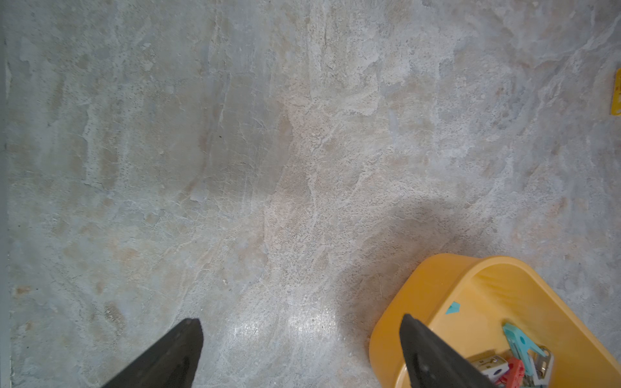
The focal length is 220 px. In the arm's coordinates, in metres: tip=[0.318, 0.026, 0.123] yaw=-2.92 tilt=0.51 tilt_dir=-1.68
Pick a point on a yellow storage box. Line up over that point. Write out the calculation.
Yellow storage box: at (496, 287)
Where the gripper would land: (282, 260)
Error right in the picture ≈ 0.216 m
Error up in the picture ≈ -0.029 m
Picture right, in the arm's axes = (cos(yaw), sin(yaw)) = (cos(-2.92), sin(-2.92)) = (-0.976, -0.220)
Picture up, in the arm's axes = (-sin(yaw), cos(yaw)) = (0.220, -0.976)
Move = error right × picture right + error up × picture up = 0.216 × (-0.976, -0.220) + (-0.029) × (0.220, -0.976) = (-0.217, -0.019) m
Target = tip + move = (0.318, 0.026) + (-0.217, -0.019) = (0.101, 0.007) m
Length of the move = √((-0.217)² + (-0.019)²) = 0.218 m
Lined up before the move (within 0.02 m)? 0.218 ≥ 0.02, so no
